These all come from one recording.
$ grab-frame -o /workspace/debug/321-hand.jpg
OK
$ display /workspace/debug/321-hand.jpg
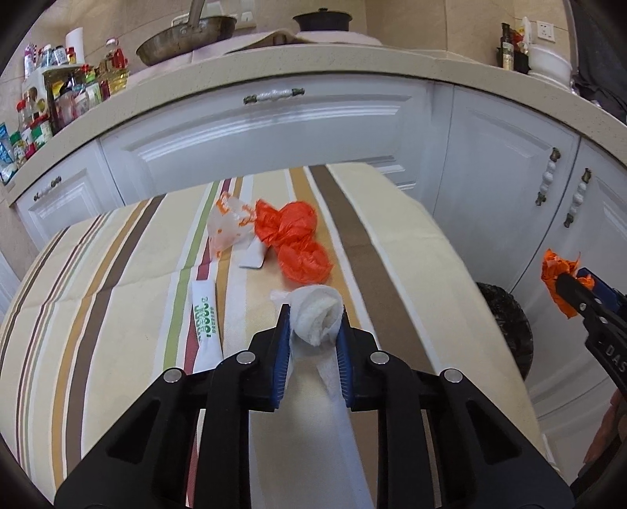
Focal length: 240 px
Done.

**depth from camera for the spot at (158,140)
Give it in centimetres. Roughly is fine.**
38cm

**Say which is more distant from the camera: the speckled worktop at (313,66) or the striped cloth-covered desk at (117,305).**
the speckled worktop

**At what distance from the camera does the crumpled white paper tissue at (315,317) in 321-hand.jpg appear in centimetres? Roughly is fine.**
10cm

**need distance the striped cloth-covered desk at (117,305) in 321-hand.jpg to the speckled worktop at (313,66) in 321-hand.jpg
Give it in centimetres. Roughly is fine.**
50cm

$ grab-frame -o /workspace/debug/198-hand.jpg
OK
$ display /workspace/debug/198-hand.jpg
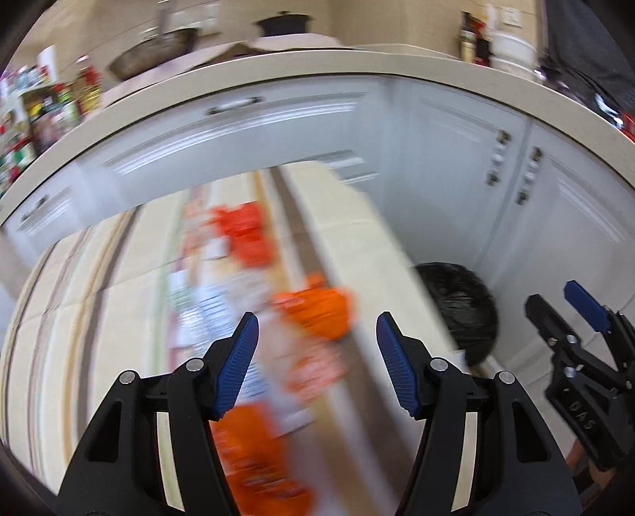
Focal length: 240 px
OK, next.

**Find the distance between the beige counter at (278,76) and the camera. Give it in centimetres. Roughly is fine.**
41cm

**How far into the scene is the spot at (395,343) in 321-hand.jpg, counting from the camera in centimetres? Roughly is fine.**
15cm

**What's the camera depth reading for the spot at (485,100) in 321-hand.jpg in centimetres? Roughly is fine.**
35cm

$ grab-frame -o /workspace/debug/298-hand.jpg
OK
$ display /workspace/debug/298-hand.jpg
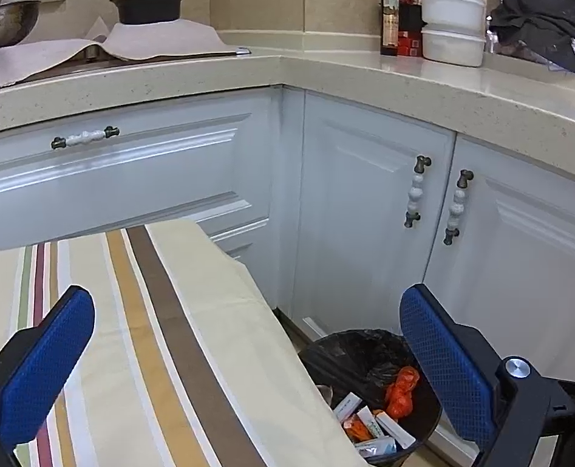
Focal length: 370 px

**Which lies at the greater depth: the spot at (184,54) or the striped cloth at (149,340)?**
the spot at (184,54)

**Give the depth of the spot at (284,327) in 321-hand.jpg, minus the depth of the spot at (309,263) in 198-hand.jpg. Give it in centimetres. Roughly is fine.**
-15cm

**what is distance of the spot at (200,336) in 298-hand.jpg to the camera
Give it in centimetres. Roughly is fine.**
36cm

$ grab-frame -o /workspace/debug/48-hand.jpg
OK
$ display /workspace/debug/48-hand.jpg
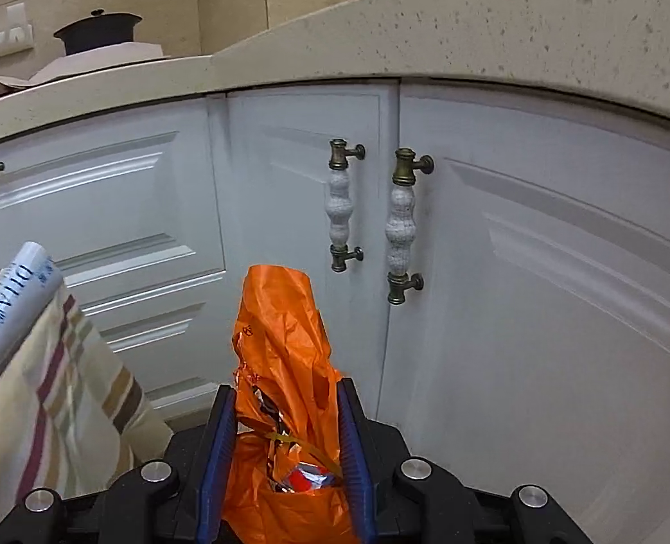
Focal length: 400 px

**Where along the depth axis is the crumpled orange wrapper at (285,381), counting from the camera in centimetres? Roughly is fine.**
11cm

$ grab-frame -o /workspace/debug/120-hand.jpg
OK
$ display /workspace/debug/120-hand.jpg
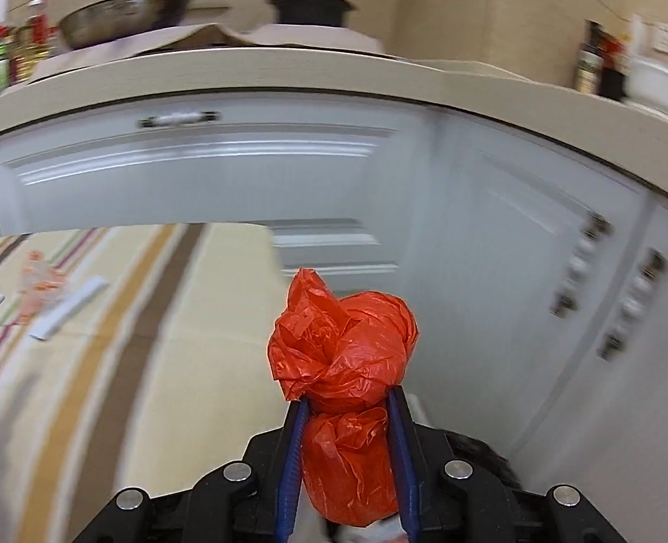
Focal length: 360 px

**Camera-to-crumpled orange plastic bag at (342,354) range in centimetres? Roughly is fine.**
10cm

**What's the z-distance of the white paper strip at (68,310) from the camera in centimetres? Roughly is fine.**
25cm

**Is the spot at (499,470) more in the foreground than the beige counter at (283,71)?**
yep

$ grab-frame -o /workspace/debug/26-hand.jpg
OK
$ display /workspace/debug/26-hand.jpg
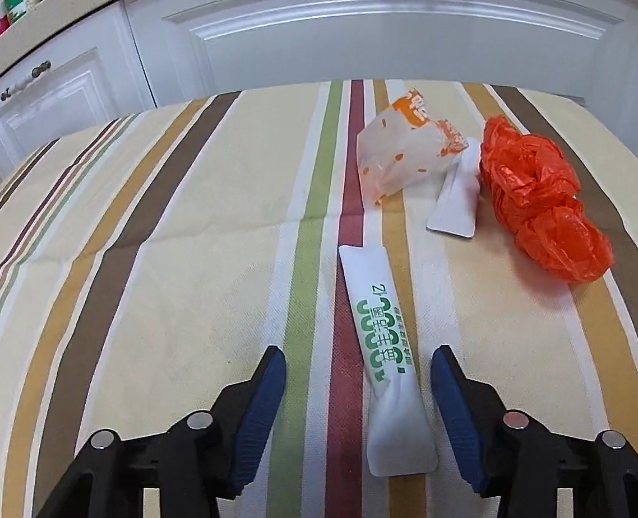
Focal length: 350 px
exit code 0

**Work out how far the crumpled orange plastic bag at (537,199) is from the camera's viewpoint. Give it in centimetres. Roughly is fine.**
12cm

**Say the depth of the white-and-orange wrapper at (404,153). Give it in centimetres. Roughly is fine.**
16cm

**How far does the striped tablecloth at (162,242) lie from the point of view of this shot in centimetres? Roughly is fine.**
19cm

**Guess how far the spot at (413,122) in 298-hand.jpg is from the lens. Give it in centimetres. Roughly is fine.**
54cm

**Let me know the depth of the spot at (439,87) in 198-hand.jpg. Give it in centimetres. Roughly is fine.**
41cm

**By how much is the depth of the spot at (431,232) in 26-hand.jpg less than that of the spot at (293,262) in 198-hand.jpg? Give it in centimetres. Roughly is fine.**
9cm

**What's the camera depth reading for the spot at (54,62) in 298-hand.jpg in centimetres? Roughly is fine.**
49cm

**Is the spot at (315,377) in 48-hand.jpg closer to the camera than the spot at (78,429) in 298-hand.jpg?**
yep

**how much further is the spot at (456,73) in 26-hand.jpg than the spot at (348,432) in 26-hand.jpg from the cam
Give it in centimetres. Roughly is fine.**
30cm

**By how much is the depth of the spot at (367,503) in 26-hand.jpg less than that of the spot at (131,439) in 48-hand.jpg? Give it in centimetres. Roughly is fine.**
36cm

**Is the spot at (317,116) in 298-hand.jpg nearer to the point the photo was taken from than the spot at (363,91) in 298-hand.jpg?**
nope

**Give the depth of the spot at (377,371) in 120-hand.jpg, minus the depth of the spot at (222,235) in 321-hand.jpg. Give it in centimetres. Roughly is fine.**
-11cm

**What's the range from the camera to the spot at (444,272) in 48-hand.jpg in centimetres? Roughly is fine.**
28cm

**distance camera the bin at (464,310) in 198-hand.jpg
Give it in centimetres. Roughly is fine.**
50cm

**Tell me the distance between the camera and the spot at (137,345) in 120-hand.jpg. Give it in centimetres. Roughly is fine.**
23cm

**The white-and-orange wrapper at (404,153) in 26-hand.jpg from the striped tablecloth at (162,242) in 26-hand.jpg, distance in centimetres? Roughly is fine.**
14cm

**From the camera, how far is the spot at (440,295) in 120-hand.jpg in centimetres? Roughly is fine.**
63cm

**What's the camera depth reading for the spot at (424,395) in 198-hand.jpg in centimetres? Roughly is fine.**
6cm

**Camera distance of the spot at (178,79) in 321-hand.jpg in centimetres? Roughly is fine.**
30cm

